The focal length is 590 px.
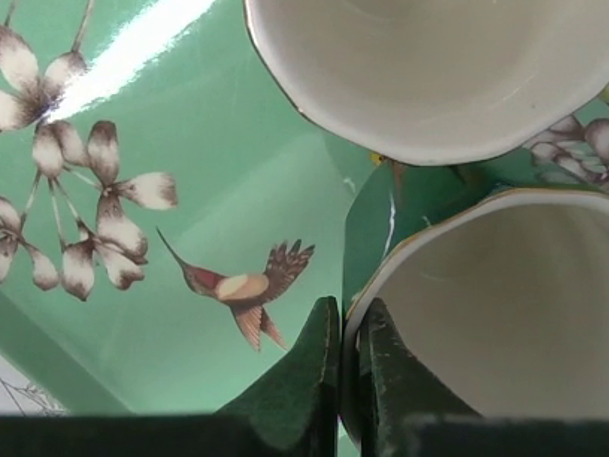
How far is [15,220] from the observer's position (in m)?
0.256

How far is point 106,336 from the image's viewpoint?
0.283m

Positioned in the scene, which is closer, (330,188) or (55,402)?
(330,188)

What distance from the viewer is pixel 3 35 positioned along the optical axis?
0.732ft

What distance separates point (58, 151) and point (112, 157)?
21 mm

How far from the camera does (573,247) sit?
16.3cm

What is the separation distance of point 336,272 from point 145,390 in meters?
0.116

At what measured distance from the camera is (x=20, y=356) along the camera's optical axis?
0.897ft

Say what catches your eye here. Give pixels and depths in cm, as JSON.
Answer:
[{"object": "dark green mug", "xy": [544, 306], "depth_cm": 17.6}]

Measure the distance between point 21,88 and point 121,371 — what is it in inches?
5.45

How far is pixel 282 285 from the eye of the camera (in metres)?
0.270

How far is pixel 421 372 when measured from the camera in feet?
0.302

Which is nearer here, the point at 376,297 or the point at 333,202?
the point at 376,297

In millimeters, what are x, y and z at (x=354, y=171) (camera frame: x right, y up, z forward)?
(21, 24, 245)

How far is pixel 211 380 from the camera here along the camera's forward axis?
0.968 feet

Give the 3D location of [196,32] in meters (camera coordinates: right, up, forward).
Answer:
(-0.040, 0.073, 0.221)

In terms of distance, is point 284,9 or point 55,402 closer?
point 284,9

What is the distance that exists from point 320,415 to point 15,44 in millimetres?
205
